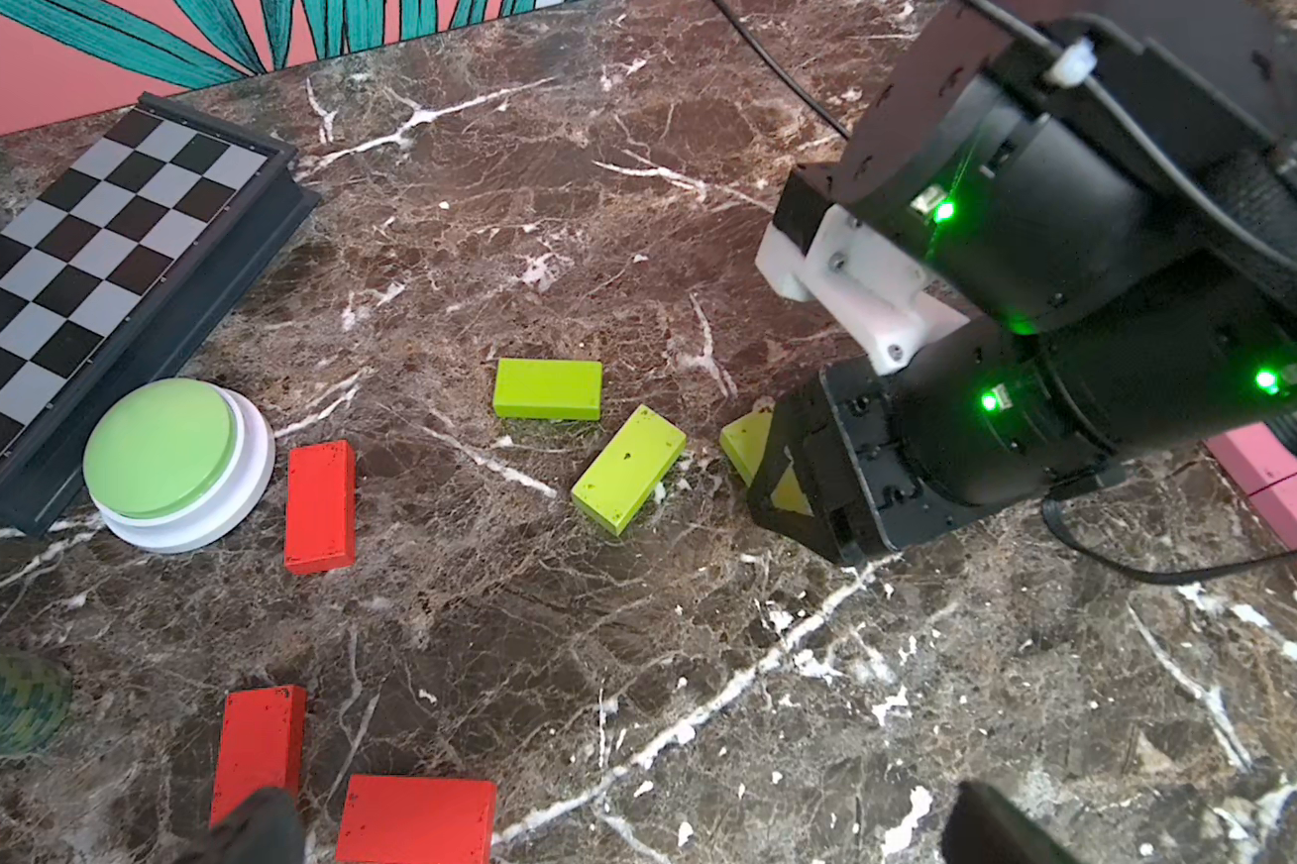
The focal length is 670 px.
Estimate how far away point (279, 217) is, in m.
0.425
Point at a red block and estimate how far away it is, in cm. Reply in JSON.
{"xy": [413, 820], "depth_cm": 27.1}
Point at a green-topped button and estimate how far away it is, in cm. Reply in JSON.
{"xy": [162, 441], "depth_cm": 32.8}
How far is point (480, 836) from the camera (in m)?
0.268
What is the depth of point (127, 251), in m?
0.378
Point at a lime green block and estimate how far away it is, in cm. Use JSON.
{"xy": [638, 457], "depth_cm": 34.0}
